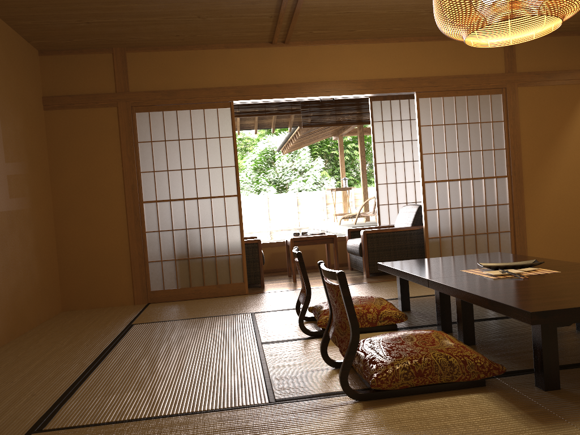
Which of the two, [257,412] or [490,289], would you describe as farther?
[490,289]

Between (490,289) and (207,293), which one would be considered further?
(207,293)

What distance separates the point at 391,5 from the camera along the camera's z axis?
170 inches

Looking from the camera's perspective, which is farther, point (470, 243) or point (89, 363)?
point (470, 243)

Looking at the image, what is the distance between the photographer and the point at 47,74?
15.7 feet

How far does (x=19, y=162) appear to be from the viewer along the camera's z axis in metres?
4.13

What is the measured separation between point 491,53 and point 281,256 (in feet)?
11.5

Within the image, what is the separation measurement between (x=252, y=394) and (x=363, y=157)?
7.95 meters

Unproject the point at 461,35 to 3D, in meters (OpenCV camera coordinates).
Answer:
(0.96, -1.08, 2.81)

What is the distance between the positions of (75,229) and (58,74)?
148 cm

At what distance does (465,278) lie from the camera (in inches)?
111

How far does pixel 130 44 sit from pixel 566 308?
14.3 feet

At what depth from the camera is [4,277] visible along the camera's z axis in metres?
3.71

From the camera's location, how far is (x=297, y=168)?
61.3ft

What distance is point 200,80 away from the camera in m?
4.95

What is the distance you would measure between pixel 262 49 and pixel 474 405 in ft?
13.3

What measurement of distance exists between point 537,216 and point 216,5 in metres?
3.91

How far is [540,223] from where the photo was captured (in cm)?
541

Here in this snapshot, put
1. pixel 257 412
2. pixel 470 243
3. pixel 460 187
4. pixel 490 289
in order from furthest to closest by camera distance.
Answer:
1. pixel 470 243
2. pixel 460 187
3. pixel 490 289
4. pixel 257 412

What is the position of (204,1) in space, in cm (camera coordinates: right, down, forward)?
(-68, -178, 395)

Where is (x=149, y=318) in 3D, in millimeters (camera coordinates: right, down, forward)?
(-1178, 757, 4203)

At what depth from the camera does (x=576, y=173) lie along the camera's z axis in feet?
17.9

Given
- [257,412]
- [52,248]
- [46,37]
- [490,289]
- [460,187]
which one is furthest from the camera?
[460,187]
